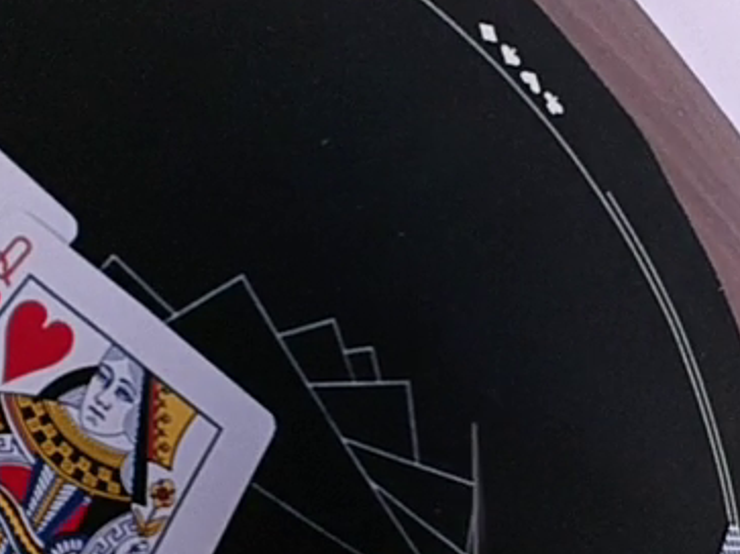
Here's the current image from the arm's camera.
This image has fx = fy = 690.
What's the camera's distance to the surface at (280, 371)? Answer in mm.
130 mm
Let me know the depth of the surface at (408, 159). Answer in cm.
17.0 cm
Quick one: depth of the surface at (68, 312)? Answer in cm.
10.9 cm
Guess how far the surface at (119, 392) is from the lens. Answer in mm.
110 mm
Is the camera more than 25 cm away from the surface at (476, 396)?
no
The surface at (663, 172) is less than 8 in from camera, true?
no
